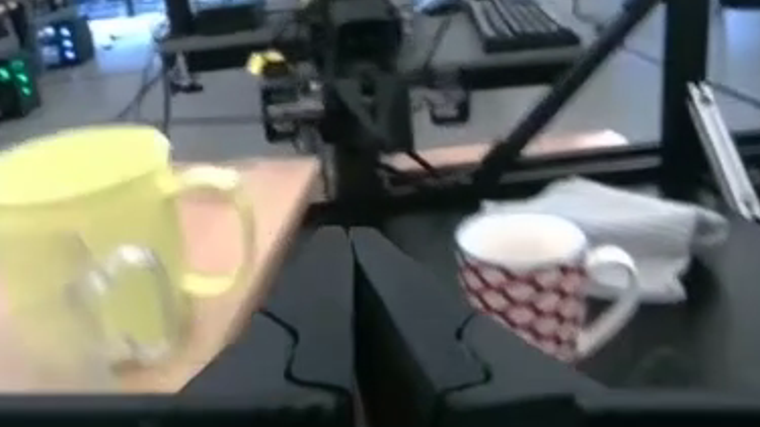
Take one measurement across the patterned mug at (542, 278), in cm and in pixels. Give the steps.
Real span ~ 13.0 cm
Edge pixels: (456, 234), (627, 323)
Span in pixels = sqrt((627 - 456)**2 + (323 - 234)**2) = 193 px
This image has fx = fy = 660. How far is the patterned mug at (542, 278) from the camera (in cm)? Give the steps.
Depth = focal length * real span / span in pixels = 660 * 13.0 / 193 = 44.5 cm
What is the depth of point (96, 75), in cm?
544.3
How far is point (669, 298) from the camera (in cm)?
52.1
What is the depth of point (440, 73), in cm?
57.1
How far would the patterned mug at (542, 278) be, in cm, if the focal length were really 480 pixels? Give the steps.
Depth = focal length * real span / span in pixels = 480 * 13.0 / 193 = 32.3 cm
